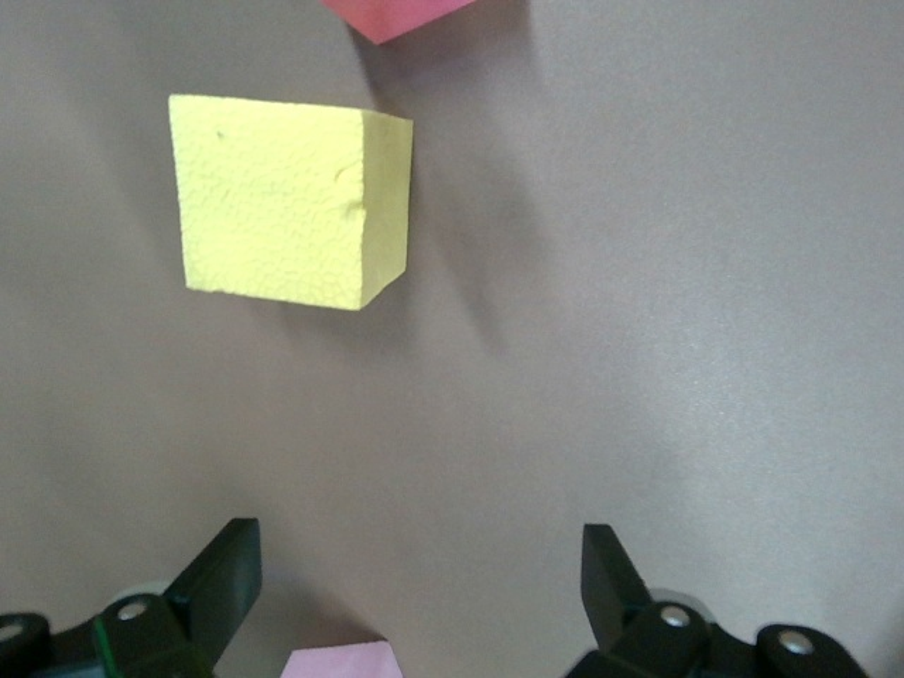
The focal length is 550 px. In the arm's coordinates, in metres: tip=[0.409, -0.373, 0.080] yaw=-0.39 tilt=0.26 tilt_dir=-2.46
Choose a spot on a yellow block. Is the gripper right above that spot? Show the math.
Yellow block: pixel (290, 198)
Spot straight below the gripper: (457, 421)
Error right in the image ≈ -0.040 m
Error up in the image ≈ 0.103 m
Image right, in the arm's axes = (cos(yaw), sin(yaw)) = (cos(-0.39), sin(-0.39)) = (0.925, -0.380)
Image up, in the arm's axes = (-sin(yaw), cos(yaw)) = (0.380, 0.925)
Move = error right × image right + error up × image up = -0.040 × (0.925, -0.380) + 0.103 × (0.380, 0.925) = (0.002, 0.110) m
Goal = tip + move = (0.409, -0.373) + (0.002, 0.110) = (0.411, -0.263) m
Distance to move = √(0.002² + 0.110²) = 0.110 m
Lined up (within 0.02 m)? 0.110 ≥ 0.02, so no
